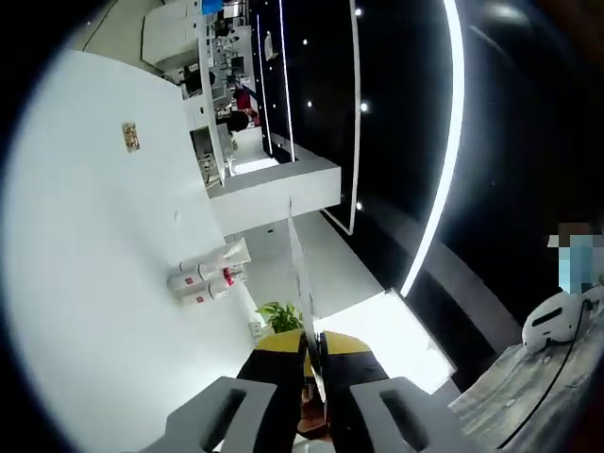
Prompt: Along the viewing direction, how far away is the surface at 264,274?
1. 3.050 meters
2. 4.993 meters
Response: 1

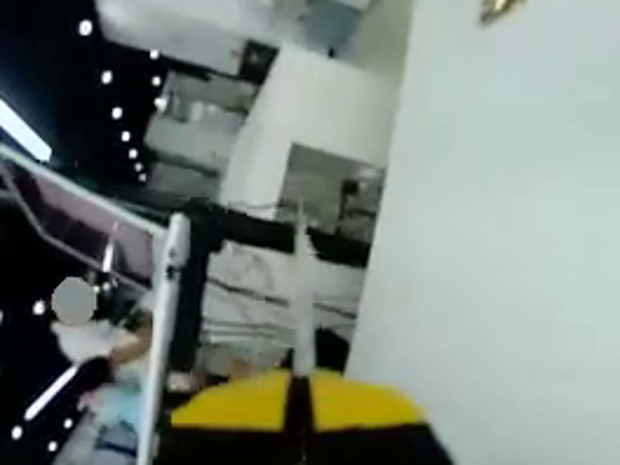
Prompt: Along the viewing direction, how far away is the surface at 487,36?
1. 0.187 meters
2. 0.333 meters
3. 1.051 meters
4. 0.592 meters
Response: 2

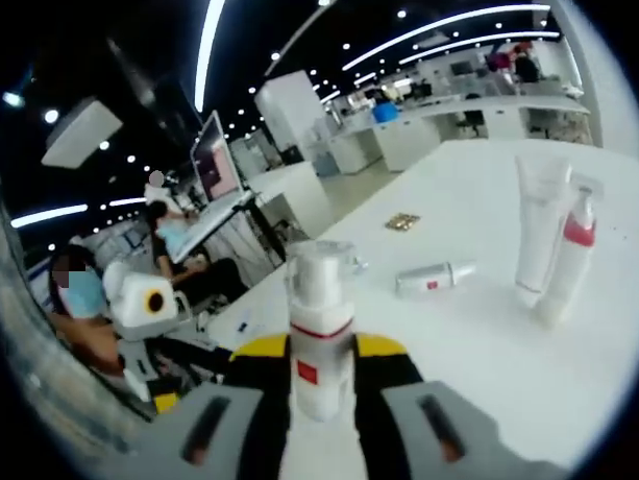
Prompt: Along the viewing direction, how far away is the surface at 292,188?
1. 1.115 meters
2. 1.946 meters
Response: 2

